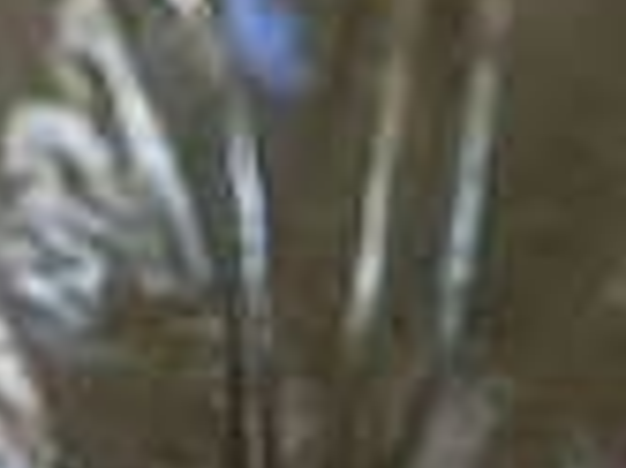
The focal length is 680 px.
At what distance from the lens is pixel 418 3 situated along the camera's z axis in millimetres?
64

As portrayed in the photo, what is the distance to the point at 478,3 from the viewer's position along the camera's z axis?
0.206 feet

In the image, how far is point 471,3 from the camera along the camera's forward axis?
63 mm

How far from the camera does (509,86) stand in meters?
0.061

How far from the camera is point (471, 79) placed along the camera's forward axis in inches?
2.50

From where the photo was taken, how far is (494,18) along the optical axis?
6.1cm
